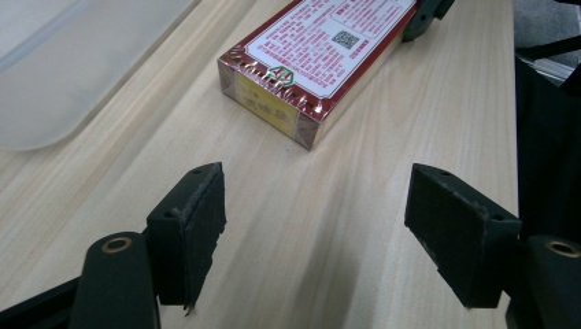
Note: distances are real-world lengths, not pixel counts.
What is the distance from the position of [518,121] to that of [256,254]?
25.9 centimetres

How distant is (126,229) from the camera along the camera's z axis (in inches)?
4.86

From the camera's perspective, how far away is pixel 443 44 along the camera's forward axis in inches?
7.93

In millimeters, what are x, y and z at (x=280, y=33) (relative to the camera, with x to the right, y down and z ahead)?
(-5, -66, 150)

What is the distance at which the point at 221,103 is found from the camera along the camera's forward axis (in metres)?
0.158

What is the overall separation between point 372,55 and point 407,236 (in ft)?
0.298

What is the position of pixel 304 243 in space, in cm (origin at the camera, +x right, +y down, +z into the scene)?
(0.6, 3.4, 12.9)

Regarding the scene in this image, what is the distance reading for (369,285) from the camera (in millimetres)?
124

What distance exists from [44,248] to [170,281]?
8.5 cm

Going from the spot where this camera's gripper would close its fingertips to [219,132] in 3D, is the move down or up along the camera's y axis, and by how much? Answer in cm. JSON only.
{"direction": "up", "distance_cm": 2.4}

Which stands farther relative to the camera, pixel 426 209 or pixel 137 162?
pixel 137 162

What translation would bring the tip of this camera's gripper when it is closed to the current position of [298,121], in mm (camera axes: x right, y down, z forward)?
(-6, -27, 23)

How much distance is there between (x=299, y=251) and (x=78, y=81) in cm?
11.6

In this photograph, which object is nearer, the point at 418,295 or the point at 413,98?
the point at 418,295

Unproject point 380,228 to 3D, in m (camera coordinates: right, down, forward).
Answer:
(0.041, 0.029, 0.137)

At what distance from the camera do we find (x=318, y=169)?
5.78 inches

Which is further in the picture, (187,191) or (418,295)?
(418,295)

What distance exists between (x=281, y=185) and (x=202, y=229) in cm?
6.7

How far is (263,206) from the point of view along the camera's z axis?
0.135 m

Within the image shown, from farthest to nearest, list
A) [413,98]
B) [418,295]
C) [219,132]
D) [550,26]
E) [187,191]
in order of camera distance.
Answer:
[550,26]
[413,98]
[219,132]
[418,295]
[187,191]

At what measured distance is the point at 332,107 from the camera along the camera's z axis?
133 mm

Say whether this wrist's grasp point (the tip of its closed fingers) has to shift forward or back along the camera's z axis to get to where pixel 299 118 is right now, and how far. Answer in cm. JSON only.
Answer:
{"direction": "forward", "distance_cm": 2.1}

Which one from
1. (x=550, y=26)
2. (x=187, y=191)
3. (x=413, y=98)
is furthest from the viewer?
(x=550, y=26)

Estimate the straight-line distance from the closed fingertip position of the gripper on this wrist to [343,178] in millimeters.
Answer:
36

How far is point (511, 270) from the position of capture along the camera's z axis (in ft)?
0.223

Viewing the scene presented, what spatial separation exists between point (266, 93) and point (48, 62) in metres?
0.081

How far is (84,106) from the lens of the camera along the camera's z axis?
0.132 meters
